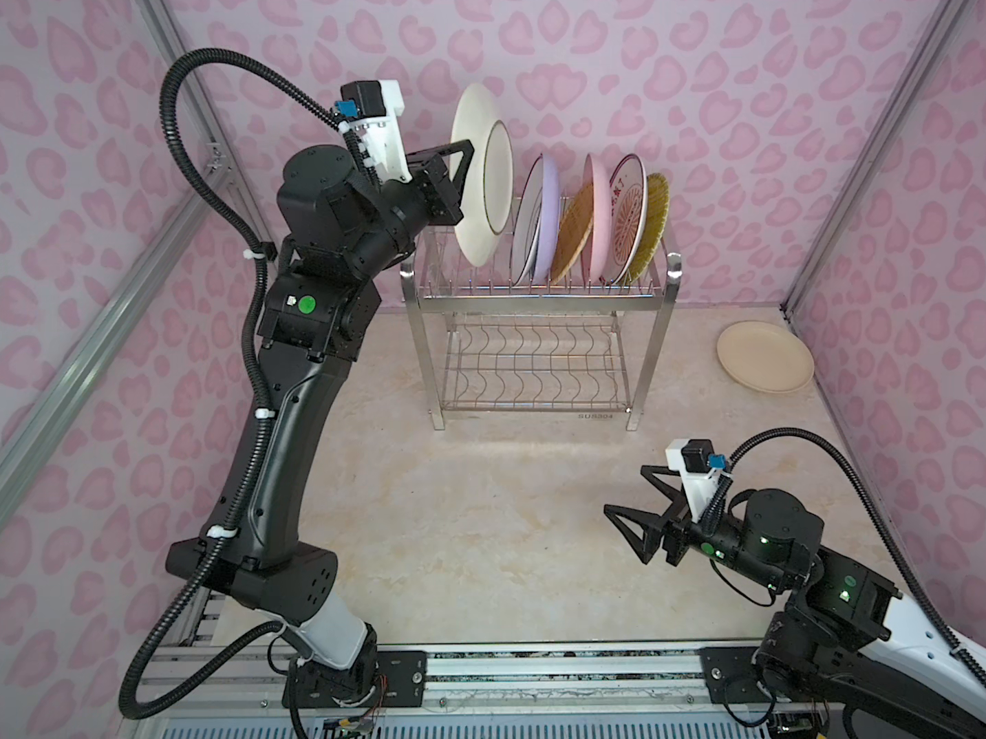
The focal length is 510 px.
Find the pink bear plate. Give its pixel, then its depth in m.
(592, 270), 0.744 m
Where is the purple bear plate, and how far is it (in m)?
(550, 199), 0.698 m
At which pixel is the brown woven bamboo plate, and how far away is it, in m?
(572, 227), 0.863 m
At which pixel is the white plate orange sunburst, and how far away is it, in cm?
(627, 190), 82.3 cm
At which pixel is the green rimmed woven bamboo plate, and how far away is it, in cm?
(658, 224), 72.4 cm
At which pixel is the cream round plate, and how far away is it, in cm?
(772, 360), 116.7 cm
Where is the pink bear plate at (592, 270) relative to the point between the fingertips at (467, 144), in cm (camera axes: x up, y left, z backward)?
-10.9, -16.3, -17.7
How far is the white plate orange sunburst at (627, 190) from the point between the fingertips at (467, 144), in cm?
34.5
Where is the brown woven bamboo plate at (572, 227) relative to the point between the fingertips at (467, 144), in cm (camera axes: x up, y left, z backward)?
-1.9, -14.6, -29.6
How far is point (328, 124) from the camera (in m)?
0.457
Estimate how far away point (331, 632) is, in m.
0.582
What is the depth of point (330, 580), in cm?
50.1
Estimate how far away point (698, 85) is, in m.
0.882
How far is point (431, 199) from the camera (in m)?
0.505
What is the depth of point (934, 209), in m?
0.848
